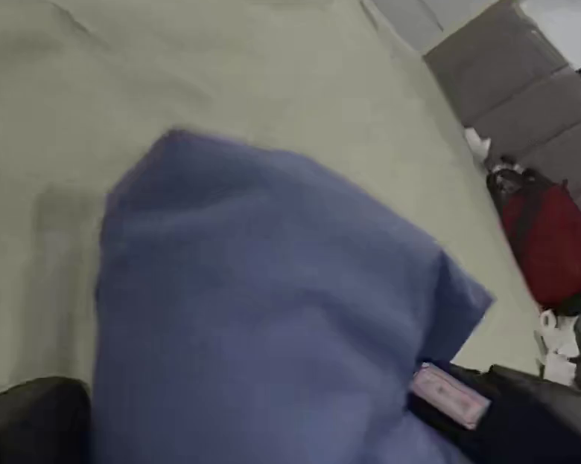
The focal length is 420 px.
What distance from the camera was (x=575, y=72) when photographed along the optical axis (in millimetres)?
861

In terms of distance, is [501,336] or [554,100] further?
[554,100]

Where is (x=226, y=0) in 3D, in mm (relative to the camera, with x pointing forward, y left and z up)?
(294, 50, 179)

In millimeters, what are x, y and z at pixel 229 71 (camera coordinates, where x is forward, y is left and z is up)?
(243, 38, 97)

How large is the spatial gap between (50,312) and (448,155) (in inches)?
27.21

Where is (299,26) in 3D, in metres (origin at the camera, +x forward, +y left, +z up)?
(0.405, -0.009, 0.213)

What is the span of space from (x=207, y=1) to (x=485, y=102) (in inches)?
38.05

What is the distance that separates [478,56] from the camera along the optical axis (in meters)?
1.059

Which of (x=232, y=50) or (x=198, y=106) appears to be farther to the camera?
(x=232, y=50)

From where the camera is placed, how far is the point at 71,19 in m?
0.157

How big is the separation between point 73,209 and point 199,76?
0.121 meters

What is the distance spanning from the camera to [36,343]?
3.84 inches

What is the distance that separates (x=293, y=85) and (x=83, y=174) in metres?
0.214

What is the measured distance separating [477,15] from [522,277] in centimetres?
83.3

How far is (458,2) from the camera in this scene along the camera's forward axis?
291.3 cm

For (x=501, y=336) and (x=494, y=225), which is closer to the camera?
(x=501, y=336)

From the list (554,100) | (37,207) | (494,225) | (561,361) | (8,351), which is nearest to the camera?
(8,351)

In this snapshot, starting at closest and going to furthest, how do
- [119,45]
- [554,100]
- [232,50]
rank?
[119,45] < [232,50] < [554,100]

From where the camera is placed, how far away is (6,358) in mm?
89

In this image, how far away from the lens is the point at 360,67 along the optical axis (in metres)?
0.510

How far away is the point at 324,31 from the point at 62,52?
385mm

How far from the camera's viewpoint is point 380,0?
2917 millimetres

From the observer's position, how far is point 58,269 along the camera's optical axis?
11.2 centimetres
